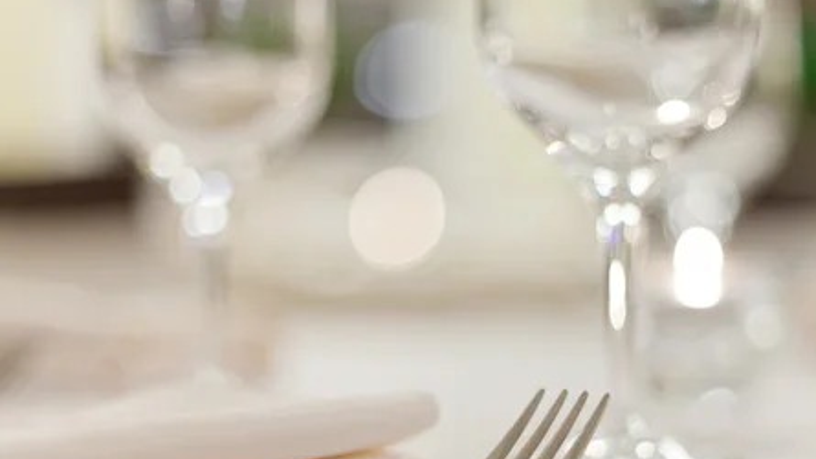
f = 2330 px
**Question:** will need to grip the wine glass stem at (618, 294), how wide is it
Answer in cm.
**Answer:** 1.0 centimetres

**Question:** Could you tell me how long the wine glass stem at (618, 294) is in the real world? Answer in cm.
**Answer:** 7.0 centimetres

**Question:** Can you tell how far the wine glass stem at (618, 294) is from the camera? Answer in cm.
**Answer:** 76.8 centimetres

